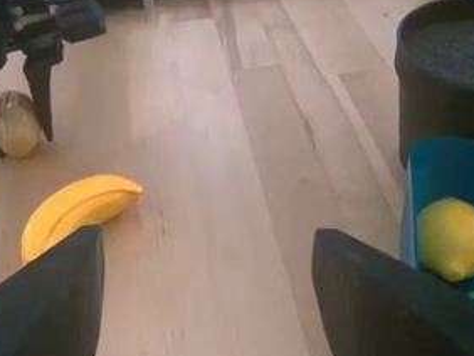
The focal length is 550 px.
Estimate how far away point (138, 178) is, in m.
0.419
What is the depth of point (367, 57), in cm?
50.9
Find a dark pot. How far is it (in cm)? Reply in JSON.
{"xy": [444, 108], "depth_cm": 32.1}
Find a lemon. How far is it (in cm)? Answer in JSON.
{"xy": [456, 239], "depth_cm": 30.0}
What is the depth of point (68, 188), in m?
0.371
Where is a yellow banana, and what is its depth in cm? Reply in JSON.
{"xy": [98, 197], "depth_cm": 36.7}
